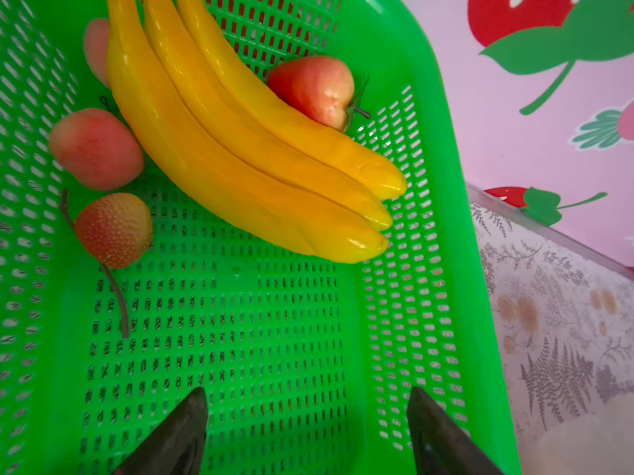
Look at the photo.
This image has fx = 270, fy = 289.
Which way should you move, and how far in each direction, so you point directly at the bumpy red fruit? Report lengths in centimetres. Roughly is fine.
10 cm to the left, then 3 cm up
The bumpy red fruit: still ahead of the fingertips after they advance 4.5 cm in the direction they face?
yes
